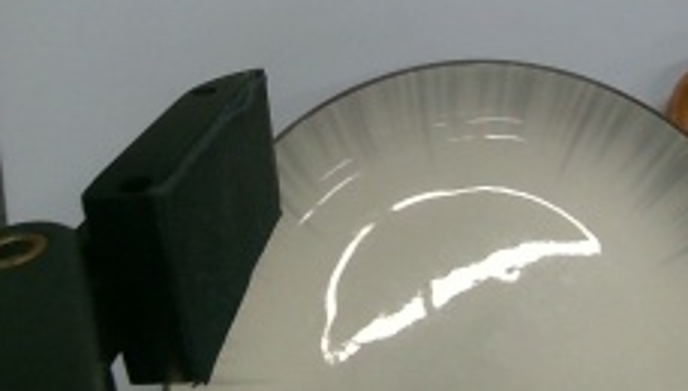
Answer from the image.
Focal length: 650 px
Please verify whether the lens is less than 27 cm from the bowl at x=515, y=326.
Yep.
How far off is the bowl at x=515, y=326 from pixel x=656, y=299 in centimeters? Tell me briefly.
That's roughly 4.8 cm.
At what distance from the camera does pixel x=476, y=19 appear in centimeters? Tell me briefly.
I'd estimate 25.2 cm.
